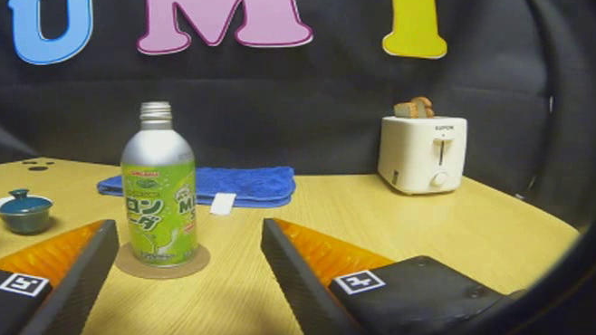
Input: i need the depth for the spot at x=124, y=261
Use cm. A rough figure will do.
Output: That's 21 cm.
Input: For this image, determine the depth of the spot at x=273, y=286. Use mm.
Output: Close to 224 mm.
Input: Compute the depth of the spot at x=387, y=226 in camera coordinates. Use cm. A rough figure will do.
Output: Depth: 35 cm.
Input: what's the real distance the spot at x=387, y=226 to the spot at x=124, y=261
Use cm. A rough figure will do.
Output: Roughly 32 cm.
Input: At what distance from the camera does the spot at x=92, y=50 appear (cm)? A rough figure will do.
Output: That's 41 cm.
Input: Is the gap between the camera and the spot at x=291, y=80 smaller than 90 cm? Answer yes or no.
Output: Yes
